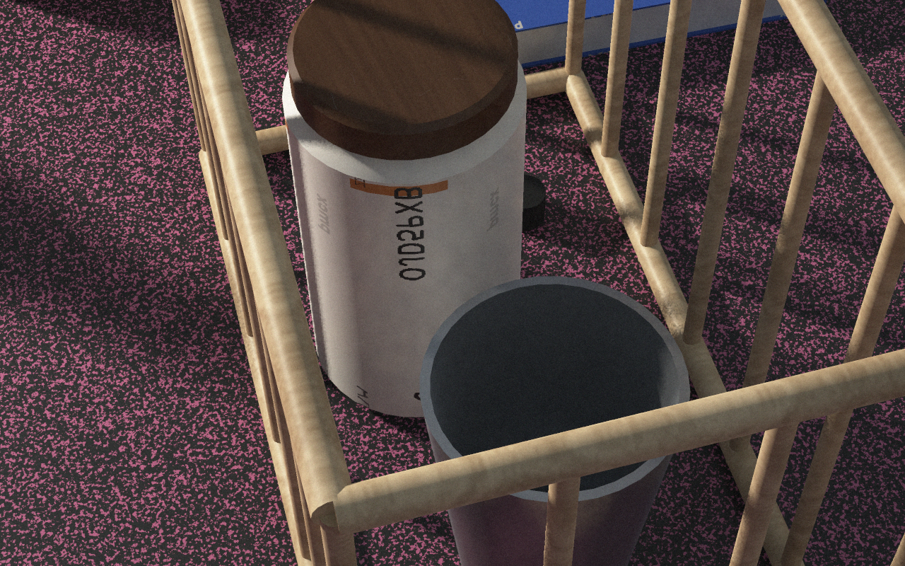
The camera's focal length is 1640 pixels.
am i right that pixel <218, 208> is further from camera than the cup at <544, 387>
yep
am i right that pixel <595, 418> is further from camera than pixel <602, 510>
yep
What's the distance to the jar at <402, 177> from the camera position?
0.479 meters
distance from camera to pixel <429, 336>?
0.542 meters
Can you estimate how far pixel <435, 358> is from the jar at <402, 177>?
0.053 meters
For this image, determine the depth of pixel <332, 138>.
0.477 meters
Tell me the distance from the viewpoint to pixel <792, 558>.
0.532 meters
What distance is pixel <435, 358> from the camera at?
0.473 meters
